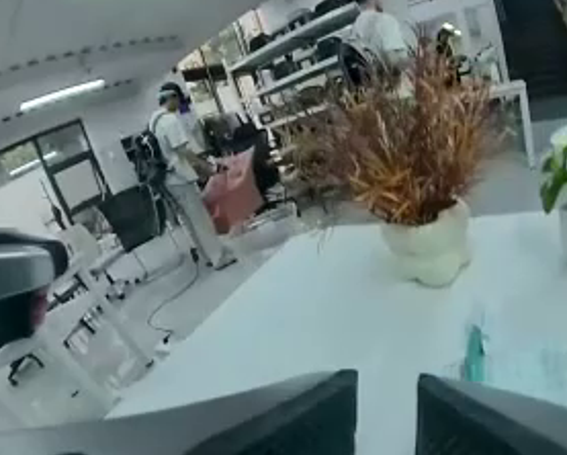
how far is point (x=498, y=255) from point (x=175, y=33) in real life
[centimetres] roughly 527.2 centimetres
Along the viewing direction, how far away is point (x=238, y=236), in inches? roughly 119.8 inches
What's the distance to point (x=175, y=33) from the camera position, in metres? roughly 4.298 metres
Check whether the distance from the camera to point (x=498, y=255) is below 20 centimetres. no
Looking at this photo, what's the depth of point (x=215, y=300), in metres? roughly 2.429 metres
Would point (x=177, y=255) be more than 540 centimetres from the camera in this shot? no
